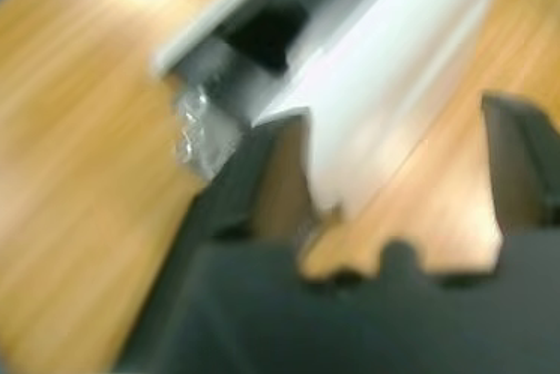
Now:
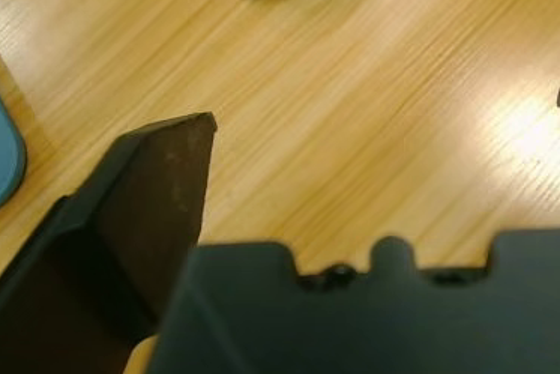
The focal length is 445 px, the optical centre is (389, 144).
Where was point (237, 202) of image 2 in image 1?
out of view
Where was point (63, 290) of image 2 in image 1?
on the gripper
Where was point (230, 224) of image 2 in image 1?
out of view
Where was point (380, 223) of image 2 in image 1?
out of view
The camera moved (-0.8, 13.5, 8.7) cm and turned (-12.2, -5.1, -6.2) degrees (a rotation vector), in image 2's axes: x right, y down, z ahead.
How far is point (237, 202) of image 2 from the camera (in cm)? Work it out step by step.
Same point in image 1: out of view, so can't triangulate
Depth: about 28.1 cm
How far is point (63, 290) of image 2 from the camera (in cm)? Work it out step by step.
Same point in image 1: it moves with the camera, so can't triangulate
Depth: about 7.2 cm
